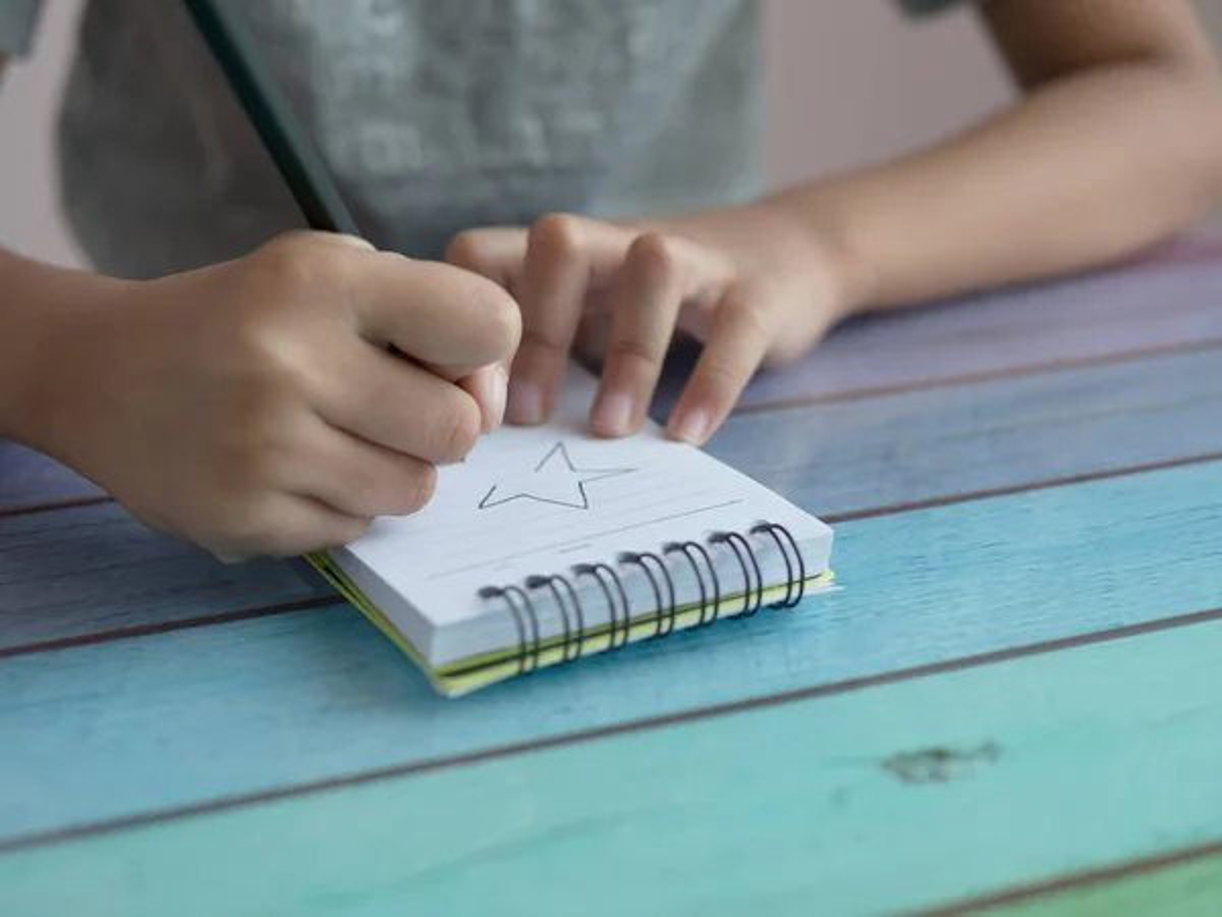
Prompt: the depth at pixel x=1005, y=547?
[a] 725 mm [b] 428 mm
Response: b

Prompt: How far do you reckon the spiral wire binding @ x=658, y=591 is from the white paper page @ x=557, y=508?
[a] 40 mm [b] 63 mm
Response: a

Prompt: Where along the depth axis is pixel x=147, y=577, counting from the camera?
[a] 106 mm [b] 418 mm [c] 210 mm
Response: b

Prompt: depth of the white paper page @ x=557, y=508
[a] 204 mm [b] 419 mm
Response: b

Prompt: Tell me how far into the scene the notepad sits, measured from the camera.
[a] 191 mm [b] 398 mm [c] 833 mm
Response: b

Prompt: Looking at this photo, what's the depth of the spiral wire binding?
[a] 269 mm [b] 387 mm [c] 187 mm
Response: b

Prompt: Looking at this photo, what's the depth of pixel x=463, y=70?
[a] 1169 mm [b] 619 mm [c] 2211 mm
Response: b

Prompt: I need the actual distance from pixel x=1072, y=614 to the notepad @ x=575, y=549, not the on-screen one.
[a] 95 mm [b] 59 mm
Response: a

